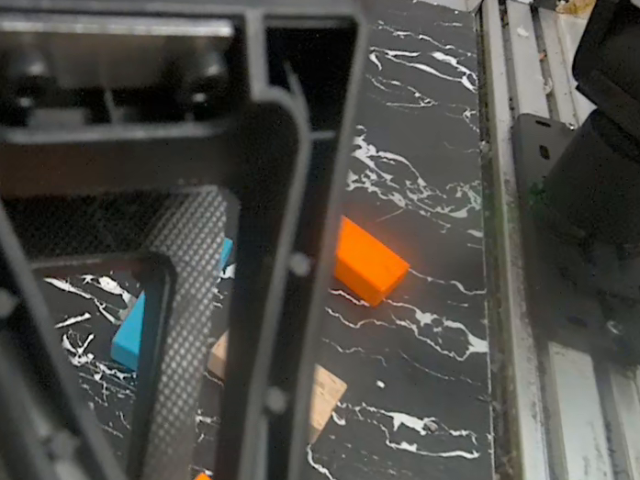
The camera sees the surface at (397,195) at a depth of 43.2 centimetres.
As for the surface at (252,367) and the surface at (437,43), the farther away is the surface at (437,43).
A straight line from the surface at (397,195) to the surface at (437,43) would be 20.6 centimetres long.
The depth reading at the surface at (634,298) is 41.6 centimetres.
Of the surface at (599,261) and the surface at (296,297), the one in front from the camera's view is the surface at (296,297).
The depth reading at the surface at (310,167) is 7.7 centimetres.
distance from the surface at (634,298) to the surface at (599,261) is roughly 2.5 centimetres
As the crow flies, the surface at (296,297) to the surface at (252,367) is 0.9 centimetres.
